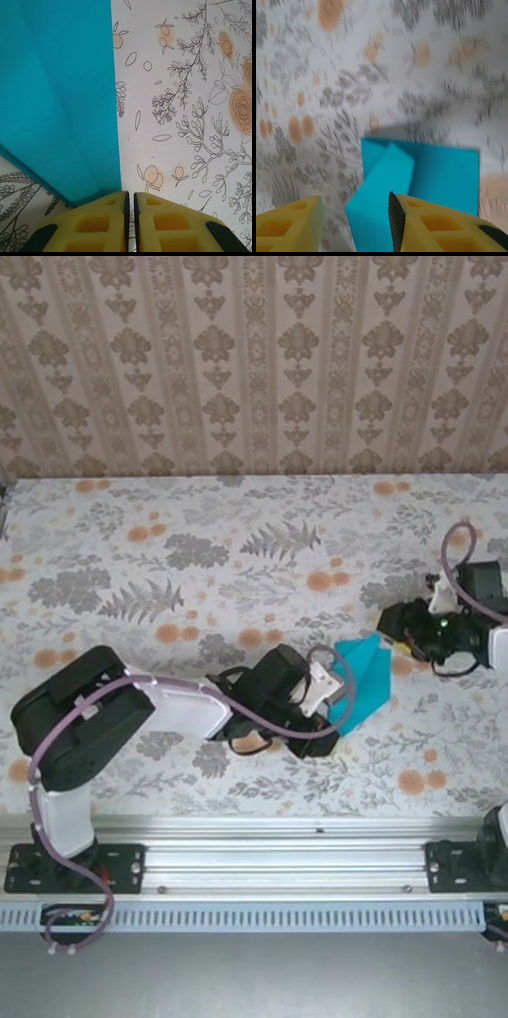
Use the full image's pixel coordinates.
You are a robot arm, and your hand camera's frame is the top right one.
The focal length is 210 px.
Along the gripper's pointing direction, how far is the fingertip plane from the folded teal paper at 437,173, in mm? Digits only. 43
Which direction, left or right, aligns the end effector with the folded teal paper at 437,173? right
